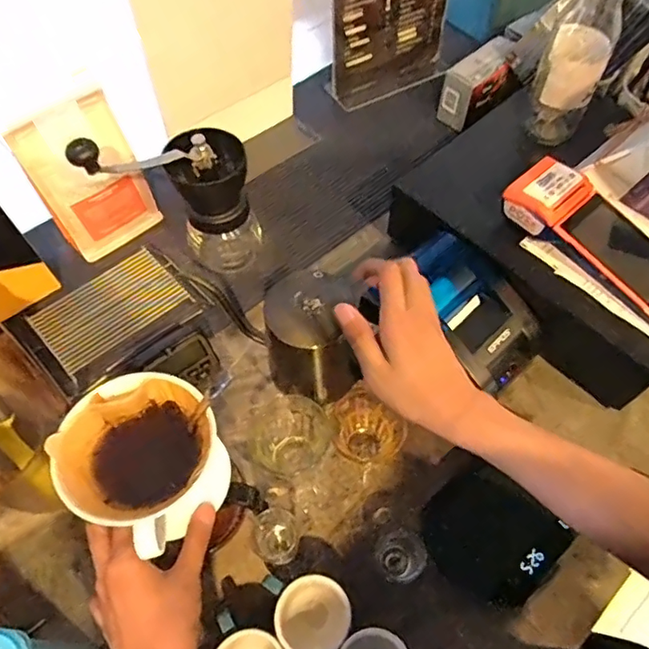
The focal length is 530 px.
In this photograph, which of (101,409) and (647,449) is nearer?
(101,409)

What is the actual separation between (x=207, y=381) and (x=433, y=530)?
0.293 metres

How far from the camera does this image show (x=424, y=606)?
49.6cm

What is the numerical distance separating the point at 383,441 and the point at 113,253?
1.415 ft

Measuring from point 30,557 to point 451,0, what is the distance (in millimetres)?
948

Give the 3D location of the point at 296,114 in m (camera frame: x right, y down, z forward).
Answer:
(-0.042, -0.321, 0.835)

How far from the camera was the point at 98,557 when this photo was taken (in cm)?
40.6

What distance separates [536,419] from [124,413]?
42.2 centimetres

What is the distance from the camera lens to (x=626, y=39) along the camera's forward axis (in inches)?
25.79

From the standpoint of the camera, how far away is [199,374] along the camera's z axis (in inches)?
23.53

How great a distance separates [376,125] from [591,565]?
27.74 inches

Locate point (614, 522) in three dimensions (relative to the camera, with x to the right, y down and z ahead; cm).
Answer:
(21.2, 14.5, 37.0)

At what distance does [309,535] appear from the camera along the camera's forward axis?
52.4cm

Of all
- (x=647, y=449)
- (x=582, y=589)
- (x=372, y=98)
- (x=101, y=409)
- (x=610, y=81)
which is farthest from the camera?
(x=372, y=98)

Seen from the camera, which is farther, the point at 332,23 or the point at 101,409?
the point at 332,23

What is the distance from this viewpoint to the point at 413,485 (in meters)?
0.546

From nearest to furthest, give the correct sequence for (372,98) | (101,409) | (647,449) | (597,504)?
(597,504)
(101,409)
(647,449)
(372,98)

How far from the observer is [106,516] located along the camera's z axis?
1.236 feet

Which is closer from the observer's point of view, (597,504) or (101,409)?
(597,504)

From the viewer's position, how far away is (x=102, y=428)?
1.357 ft

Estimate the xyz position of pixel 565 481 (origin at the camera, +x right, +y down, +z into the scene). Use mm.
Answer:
(180, 117, 381)

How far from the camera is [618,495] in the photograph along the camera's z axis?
36.8 centimetres

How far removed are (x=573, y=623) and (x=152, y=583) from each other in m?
0.384
